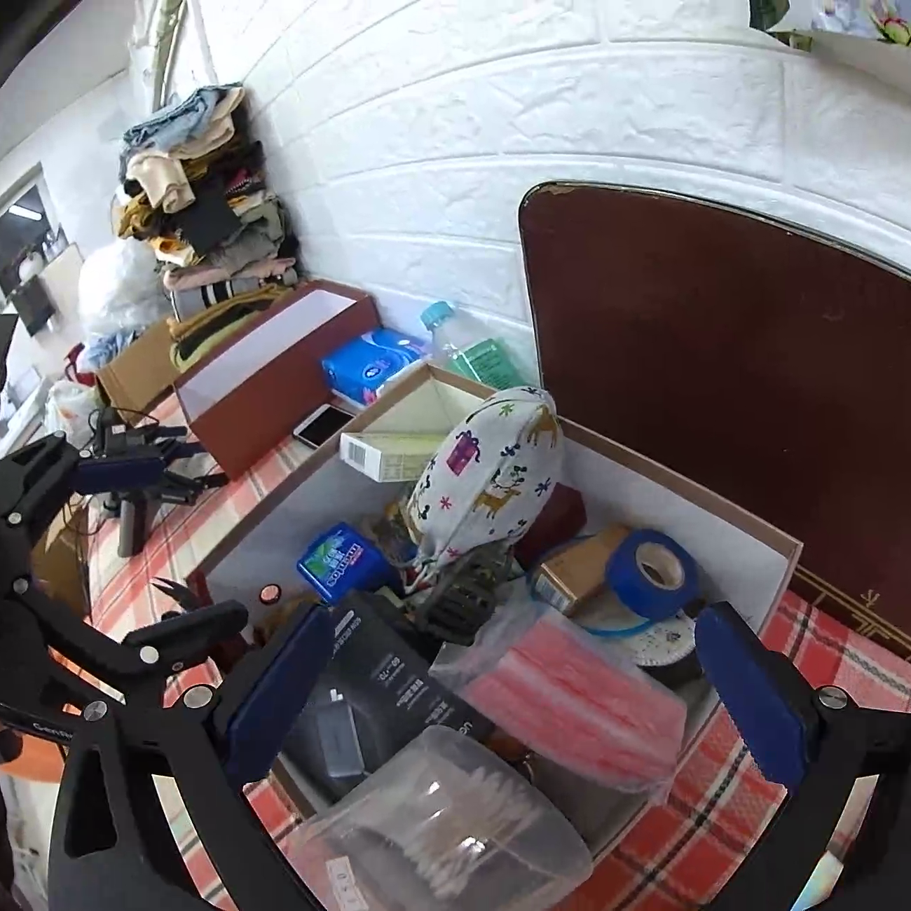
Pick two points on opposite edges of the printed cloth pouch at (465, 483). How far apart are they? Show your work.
Physical size ≈ 6.7 cm
Opposite edges: (431, 460), (528, 527)
Size in pixels = sqrt((528 - 431)^2 + (527 - 460)^2) = 118 px
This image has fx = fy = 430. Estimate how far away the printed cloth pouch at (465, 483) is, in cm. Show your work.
Distance = focal length * physical size / size in pixels = 430 * 6.7 / 118 = 24.4 cm
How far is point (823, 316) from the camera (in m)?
0.162
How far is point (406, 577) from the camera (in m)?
0.316
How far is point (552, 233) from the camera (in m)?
0.255
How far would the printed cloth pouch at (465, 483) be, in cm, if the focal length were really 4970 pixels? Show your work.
Distance = focal length * physical size / size in pixels = 4970 * 6.7 / 118 = 282.2 cm
